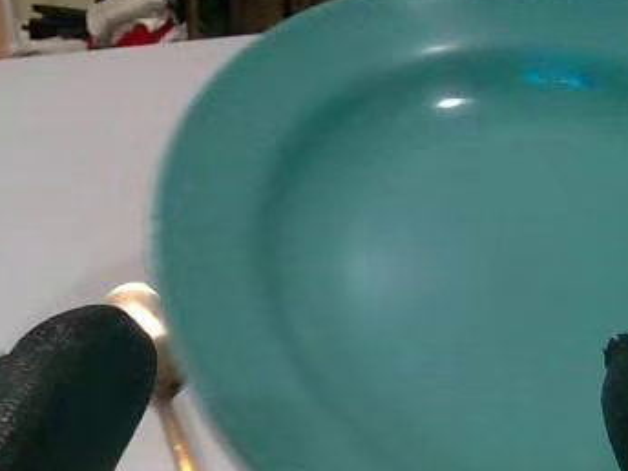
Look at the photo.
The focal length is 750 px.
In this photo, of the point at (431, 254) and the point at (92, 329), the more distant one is the point at (431, 254).
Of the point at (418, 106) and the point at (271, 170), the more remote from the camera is the point at (418, 106).
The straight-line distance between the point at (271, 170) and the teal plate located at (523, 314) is 7.1 centimetres.
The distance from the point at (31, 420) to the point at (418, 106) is 17.3 centimetres.
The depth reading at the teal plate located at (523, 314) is 17.6 centimetres.
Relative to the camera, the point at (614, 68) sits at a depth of 23.4 centimetres.
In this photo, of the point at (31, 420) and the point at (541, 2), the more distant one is the point at (541, 2).
